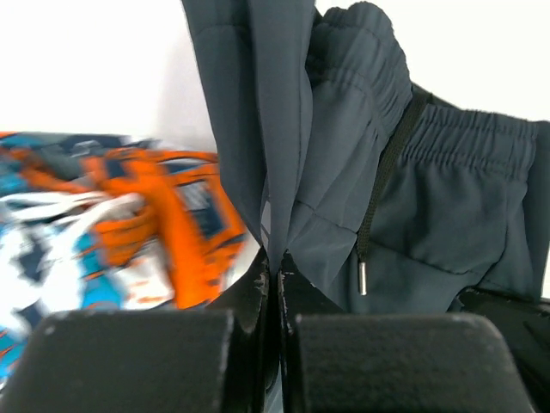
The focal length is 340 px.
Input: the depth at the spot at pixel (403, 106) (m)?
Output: 0.198 m
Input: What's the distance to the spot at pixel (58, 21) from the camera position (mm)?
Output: 252 mm
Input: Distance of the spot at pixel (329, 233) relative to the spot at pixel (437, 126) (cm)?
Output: 11.0 cm
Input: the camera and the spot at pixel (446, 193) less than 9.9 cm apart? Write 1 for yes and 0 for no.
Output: 0
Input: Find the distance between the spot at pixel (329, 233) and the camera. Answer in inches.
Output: 6.8 in
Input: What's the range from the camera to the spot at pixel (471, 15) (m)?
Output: 0.301 m
